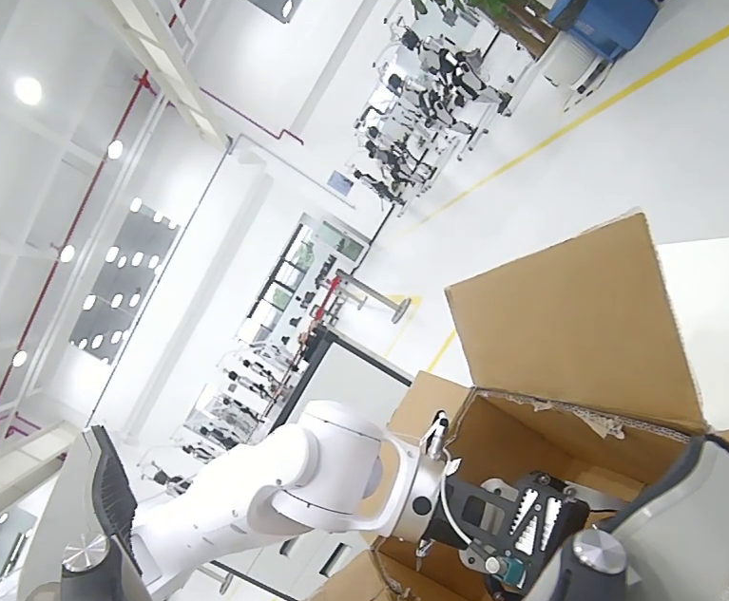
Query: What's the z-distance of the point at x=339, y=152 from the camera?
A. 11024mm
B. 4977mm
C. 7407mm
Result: B. 4977mm
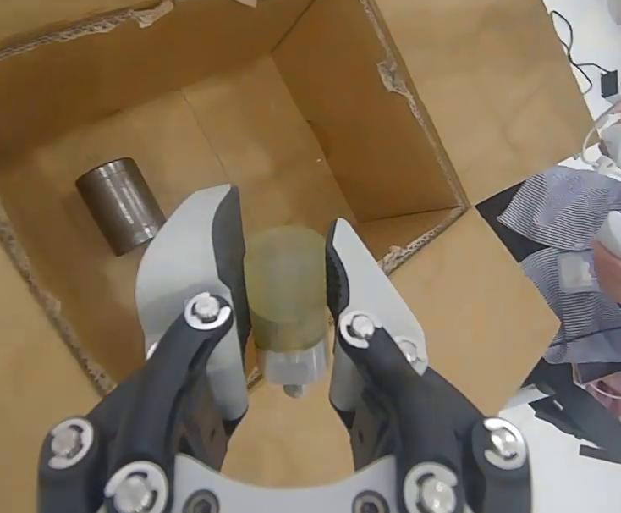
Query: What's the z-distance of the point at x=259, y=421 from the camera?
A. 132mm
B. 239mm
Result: B. 239mm
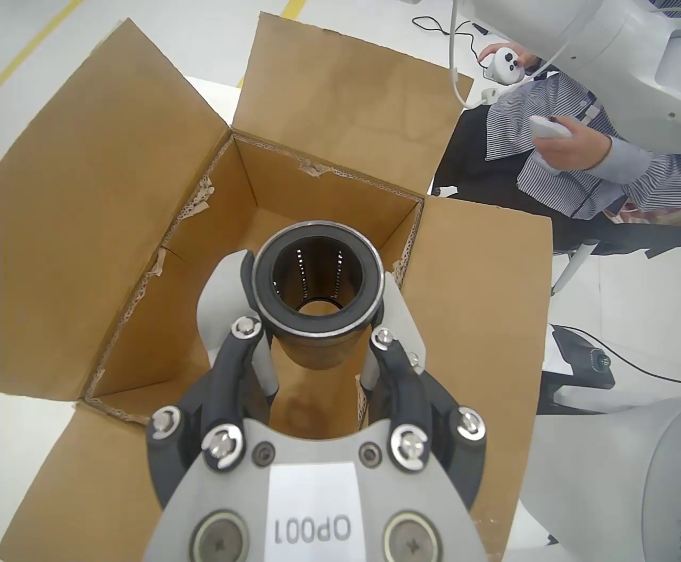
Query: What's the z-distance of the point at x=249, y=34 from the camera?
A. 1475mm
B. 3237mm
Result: A. 1475mm
